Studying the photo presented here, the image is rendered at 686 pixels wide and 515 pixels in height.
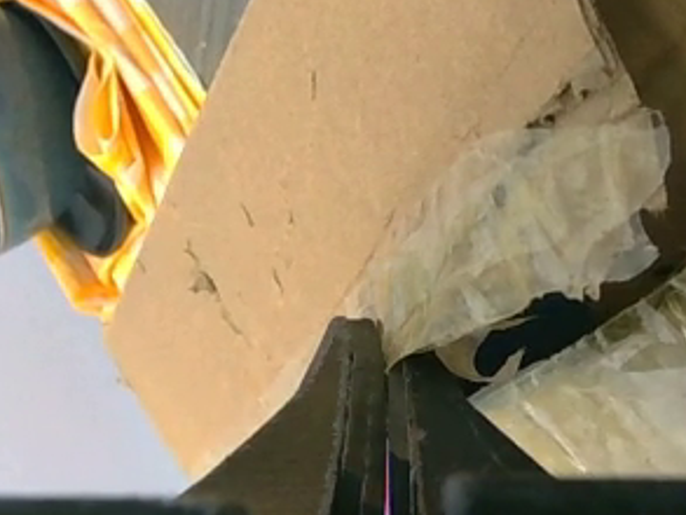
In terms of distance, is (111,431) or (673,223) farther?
(111,431)

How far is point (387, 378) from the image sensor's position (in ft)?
0.38

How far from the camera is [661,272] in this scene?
0.11 meters

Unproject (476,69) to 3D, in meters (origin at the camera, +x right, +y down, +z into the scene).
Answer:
(0.016, -0.023, 0.111)

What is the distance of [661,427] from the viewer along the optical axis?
0.381ft

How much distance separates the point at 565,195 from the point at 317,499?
1.77 inches

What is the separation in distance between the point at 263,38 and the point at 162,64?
0.962 ft

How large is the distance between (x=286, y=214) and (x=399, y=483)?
0.08m

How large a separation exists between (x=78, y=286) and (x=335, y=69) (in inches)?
17.79

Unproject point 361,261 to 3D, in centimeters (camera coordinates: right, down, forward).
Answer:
(0.3, 0.0, 14.5)

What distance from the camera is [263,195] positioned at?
165mm

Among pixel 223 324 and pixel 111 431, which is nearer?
pixel 223 324

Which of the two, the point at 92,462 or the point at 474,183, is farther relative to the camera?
the point at 92,462

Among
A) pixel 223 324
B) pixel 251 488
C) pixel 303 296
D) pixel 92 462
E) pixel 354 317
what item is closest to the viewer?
pixel 251 488

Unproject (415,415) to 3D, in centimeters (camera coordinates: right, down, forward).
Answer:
(0.8, 1.7, 10.1)

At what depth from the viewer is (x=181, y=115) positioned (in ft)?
1.39

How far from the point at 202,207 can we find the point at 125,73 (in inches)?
10.34

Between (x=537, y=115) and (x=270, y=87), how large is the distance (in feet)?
0.19

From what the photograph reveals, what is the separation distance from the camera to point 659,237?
11.0 cm

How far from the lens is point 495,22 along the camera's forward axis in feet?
0.35

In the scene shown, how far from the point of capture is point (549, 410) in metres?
0.12

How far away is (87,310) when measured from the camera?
0.56 meters

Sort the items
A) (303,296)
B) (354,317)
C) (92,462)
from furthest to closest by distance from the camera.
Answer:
(92,462), (303,296), (354,317)
